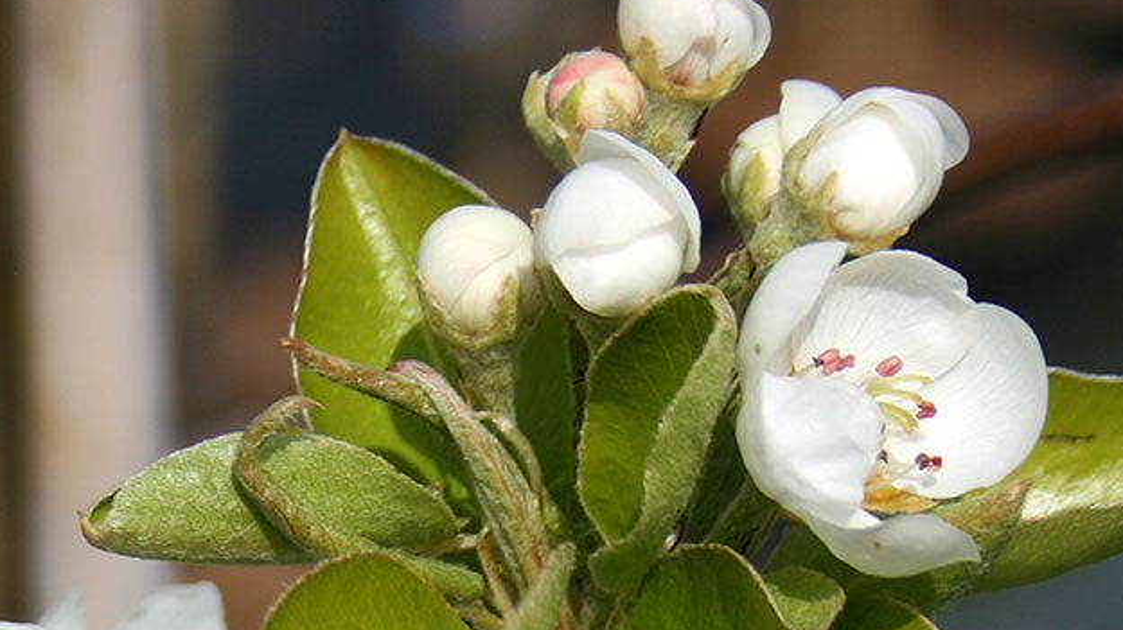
From where the picture was taken, the green leaf at 236,525 is about 23.7cm away.
